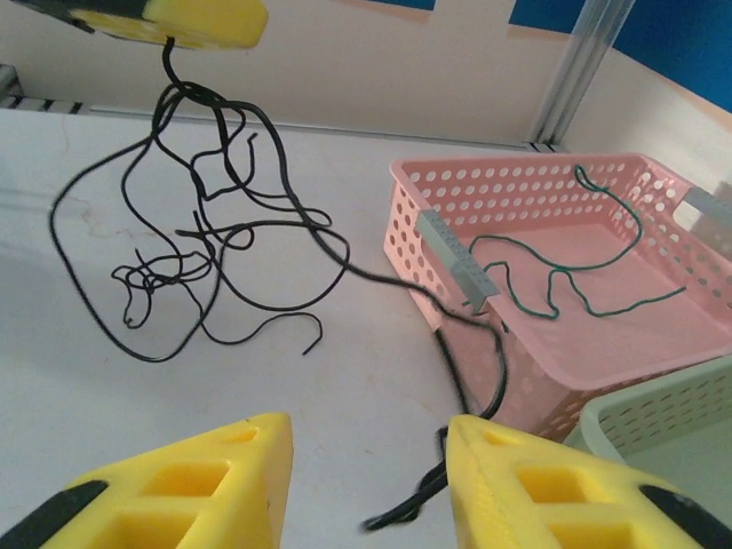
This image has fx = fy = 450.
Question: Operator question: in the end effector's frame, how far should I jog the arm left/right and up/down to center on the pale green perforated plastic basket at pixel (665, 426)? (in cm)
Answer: Shift 17.6 centimetres right and 12.6 centimetres down.

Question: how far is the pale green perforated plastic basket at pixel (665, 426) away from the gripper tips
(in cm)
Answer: Close to 25.2 centimetres.

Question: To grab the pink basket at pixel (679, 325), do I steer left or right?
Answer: Looks like right.

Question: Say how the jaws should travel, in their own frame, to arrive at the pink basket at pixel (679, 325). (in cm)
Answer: You'd move 26.6 centimetres right, 13.7 centimetres down and 25.3 centimetres forward.

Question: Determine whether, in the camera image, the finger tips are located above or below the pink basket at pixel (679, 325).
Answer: The finger tips appear below the pink basket at pixel (679, 325) in the camera image.

